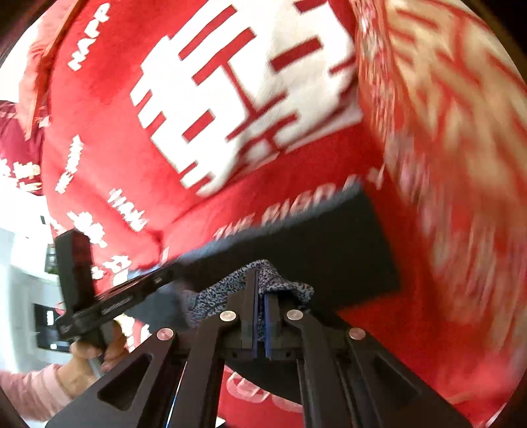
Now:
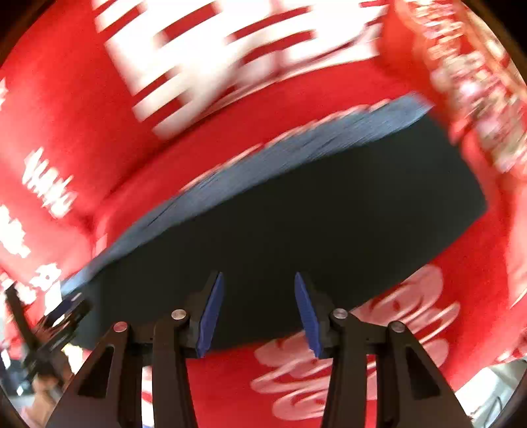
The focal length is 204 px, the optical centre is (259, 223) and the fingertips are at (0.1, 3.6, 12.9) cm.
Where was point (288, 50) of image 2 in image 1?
[276, 136]
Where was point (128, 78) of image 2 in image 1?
[172, 163]
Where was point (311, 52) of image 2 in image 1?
[300, 130]
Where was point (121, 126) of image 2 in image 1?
[175, 188]
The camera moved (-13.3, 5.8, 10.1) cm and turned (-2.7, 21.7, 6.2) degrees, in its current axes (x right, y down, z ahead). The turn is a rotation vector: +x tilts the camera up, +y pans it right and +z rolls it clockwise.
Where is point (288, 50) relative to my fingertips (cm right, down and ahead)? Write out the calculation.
In image 1: (276, 136)
Lens distortion: too large to triangulate
Estimated depth ≈ 17.7 cm
Right of the camera ≈ 3.4 cm
Down from the camera ≈ -20.9 cm
Offset = (right, down, depth) - fingertips = (3.4, -20.9, 17.7) - (0.1, 3.6, 12.9) = (3.3, -24.5, 4.8) cm
Would the fingertips close on that exact spot? no
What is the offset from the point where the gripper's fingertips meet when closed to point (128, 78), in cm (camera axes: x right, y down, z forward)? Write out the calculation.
In image 1: (172, 163)
Lens distortion: too large to triangulate
Estimated depth ≈ 14.0 cm
Right of the camera ≈ -14.0 cm
Down from the camera ≈ -15.5 cm
Offset = (right, down, depth) - fingertips = (-14.0, -15.5, 14.0) - (0.1, 3.6, 12.9) = (-14.1, -19.1, 1.1) cm
Would the fingertips close on that exact spot? no
